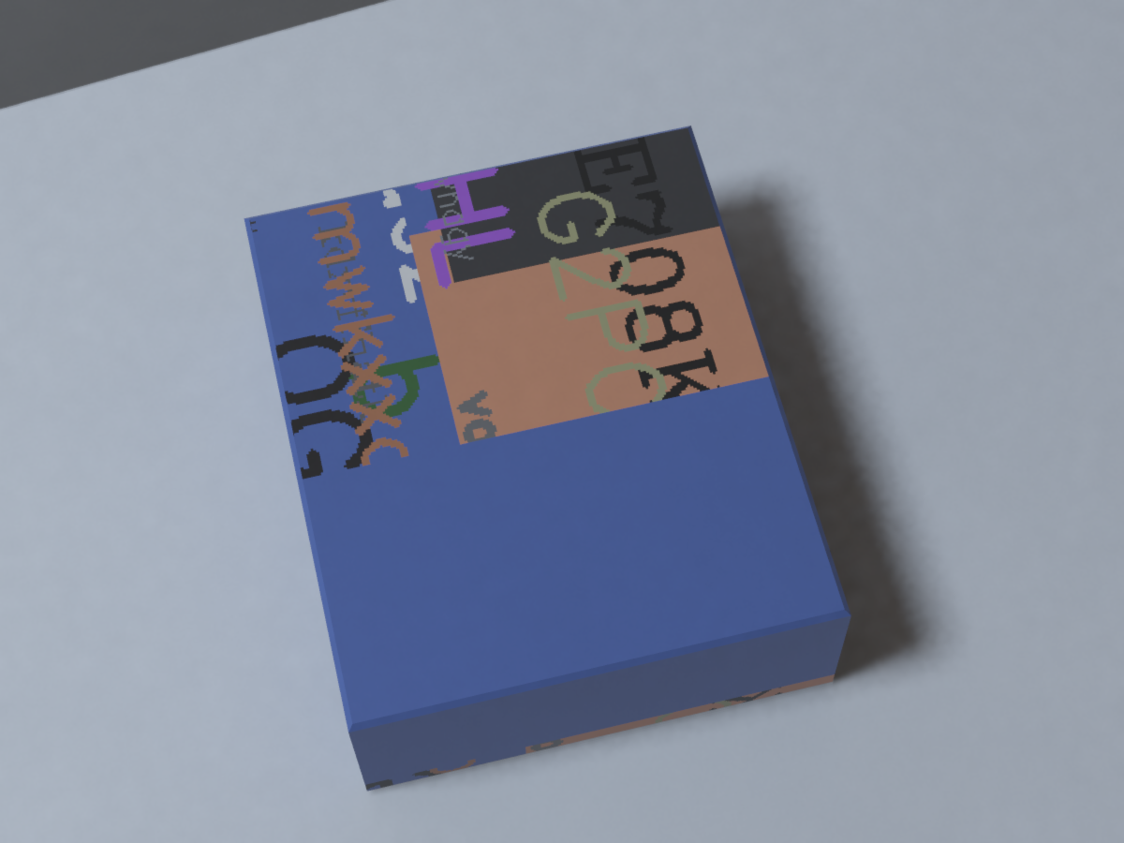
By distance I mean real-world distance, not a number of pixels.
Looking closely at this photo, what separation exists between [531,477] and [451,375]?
21 millimetres

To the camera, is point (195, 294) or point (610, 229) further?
point (195, 294)

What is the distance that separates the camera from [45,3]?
2.689 ft

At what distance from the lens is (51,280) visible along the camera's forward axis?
352mm

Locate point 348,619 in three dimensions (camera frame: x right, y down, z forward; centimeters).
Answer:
(-3.0, 2.8, 29.4)

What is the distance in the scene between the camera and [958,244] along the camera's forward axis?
353 mm

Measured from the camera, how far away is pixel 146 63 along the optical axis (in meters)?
0.870

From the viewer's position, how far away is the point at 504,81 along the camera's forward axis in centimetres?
37.0

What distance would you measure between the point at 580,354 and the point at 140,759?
0.089 meters

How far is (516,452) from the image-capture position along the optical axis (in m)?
0.305

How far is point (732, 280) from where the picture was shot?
0.318m

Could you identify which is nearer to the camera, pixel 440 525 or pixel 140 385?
pixel 440 525

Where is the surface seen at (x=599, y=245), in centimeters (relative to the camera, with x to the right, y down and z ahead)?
(0.6, -2.7, 32.1)

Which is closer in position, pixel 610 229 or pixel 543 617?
pixel 543 617

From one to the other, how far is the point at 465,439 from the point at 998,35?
0.133 metres

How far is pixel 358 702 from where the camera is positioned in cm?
28.8

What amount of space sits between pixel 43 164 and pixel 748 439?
0.138 meters
